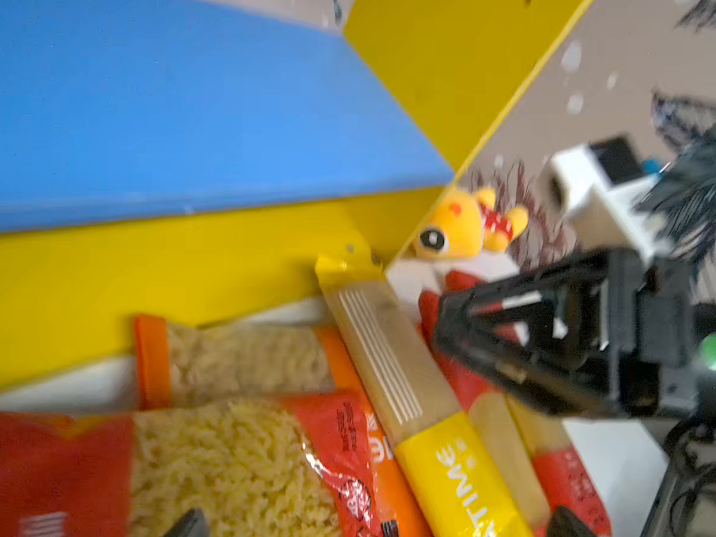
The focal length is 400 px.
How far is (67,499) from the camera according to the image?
164 mm

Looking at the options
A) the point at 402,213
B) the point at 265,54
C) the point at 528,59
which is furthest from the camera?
the point at 402,213

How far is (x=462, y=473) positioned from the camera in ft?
0.932

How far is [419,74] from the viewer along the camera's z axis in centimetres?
38.7

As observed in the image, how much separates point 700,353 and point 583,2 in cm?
23.1

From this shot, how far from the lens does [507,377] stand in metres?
0.218

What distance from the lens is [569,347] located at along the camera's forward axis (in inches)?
6.83

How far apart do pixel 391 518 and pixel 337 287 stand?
169 mm

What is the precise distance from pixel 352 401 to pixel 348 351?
0.058 meters

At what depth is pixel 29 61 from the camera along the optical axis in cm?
21.5

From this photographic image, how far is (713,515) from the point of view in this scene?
0.420 meters

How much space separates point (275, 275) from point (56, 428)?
215 millimetres

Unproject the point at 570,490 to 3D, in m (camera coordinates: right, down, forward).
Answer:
(0.202, 0.196, 0.363)

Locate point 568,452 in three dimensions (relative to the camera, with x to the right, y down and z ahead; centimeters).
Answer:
(21.2, 17.3, 38.7)

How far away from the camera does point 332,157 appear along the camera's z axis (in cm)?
29.5

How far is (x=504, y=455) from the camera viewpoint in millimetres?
346

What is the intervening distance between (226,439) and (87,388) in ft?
0.382

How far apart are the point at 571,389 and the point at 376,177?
197 mm

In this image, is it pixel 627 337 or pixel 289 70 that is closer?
pixel 627 337

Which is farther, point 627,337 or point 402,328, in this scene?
point 402,328

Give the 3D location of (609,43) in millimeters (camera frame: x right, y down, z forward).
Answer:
(346, -287, 558)

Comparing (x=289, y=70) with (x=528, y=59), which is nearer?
(x=528, y=59)

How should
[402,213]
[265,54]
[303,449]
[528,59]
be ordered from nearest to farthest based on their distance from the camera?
[303,449] → [528,59] → [265,54] → [402,213]
